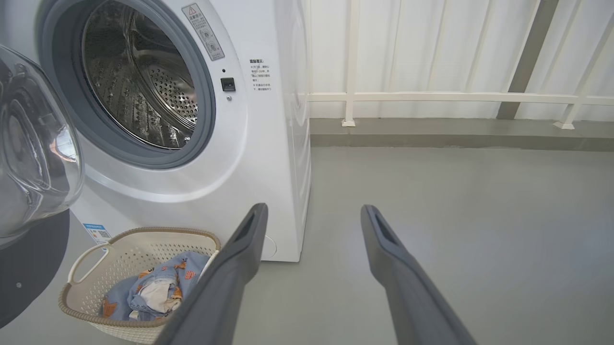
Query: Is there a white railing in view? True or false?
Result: true
